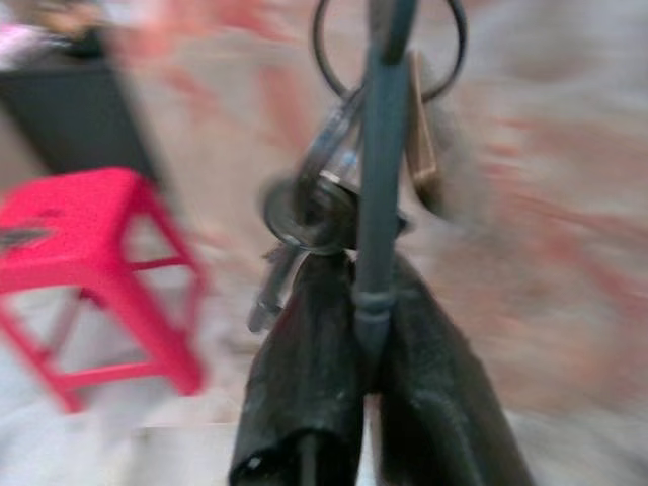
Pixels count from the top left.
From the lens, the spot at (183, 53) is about 12.3 inches away.
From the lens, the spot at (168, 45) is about 12.2 inches away.
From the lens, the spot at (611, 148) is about 13.8 inches away.
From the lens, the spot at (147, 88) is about 13.0 inches away.
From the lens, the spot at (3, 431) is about 35.1 inches away.
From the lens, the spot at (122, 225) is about 32.1 inches away.
